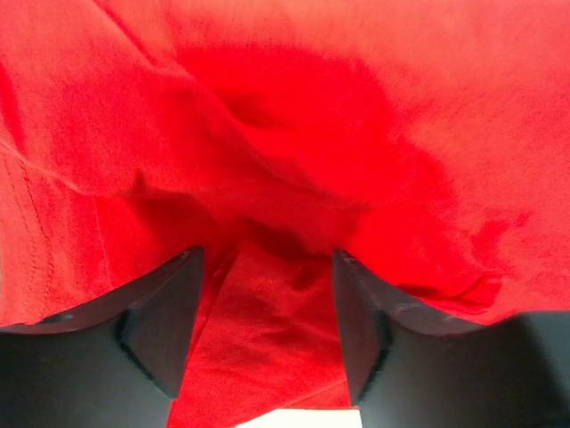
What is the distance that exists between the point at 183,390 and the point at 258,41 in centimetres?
16.7

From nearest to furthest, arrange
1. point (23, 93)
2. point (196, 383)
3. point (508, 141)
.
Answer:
point (23, 93) → point (508, 141) → point (196, 383)

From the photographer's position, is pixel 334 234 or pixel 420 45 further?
pixel 334 234

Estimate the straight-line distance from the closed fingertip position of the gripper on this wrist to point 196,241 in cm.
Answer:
3.0

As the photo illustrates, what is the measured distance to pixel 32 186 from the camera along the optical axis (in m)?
0.141

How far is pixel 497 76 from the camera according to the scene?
106 millimetres

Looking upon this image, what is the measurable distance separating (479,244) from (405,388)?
101 mm

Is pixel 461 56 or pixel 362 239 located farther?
pixel 362 239

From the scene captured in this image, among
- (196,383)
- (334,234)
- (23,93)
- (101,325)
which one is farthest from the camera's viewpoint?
(196,383)

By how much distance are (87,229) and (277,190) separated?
3.21 inches

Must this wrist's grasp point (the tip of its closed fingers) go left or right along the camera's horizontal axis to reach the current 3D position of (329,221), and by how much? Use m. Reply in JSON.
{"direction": "right", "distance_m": 0.026}

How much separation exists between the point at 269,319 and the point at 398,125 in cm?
10.3

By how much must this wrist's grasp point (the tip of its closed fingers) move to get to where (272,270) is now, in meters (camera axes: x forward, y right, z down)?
(0.003, 0.003, 0.006)

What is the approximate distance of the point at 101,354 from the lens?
6.6cm

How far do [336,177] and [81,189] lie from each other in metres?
0.084

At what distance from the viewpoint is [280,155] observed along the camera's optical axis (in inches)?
4.26

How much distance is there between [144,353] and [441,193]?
0.356 feet

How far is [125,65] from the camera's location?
9.2 centimetres

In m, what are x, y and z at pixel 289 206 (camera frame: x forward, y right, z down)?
(0.137, 0.005, -0.004)

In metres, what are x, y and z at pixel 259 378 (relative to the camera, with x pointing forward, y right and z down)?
(0.180, -0.010, 0.083)

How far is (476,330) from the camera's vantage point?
0.137ft

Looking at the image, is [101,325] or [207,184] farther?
[207,184]

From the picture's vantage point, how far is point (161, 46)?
0.335 ft

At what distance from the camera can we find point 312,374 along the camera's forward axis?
178 millimetres

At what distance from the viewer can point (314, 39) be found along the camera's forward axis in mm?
101

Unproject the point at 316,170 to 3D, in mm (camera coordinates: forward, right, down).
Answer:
(113, 12, -15)

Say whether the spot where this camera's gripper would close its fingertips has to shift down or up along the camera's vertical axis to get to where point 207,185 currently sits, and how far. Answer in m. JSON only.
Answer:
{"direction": "up", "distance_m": 0.027}
